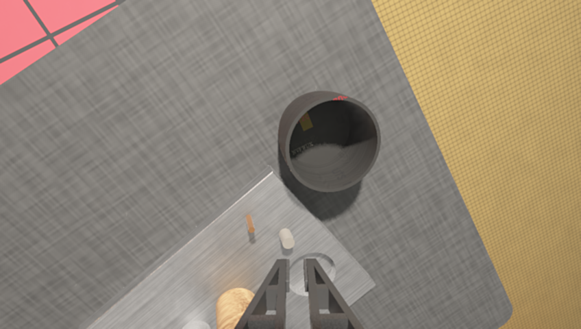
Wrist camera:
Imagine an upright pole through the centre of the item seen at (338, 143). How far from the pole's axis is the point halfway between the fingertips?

~5 centimetres

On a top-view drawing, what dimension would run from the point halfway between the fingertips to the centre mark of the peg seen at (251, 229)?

~4 centimetres

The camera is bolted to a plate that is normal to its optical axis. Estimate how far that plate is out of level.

~23°

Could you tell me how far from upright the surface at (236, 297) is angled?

~0°

